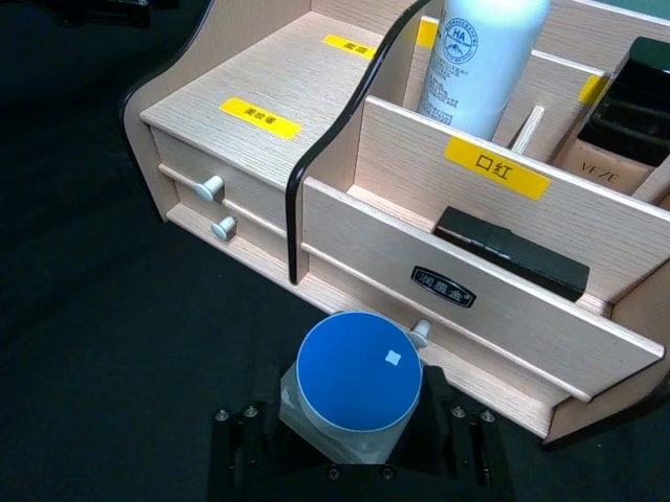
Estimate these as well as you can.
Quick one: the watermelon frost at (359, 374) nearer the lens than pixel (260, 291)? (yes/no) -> Yes
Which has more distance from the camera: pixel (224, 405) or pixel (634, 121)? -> pixel (224, 405)
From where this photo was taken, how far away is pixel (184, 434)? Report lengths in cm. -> 20.4
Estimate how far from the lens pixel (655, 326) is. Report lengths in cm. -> 16.4
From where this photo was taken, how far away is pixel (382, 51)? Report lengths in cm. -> 21.0
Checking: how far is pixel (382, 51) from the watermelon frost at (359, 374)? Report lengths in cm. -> 15.9
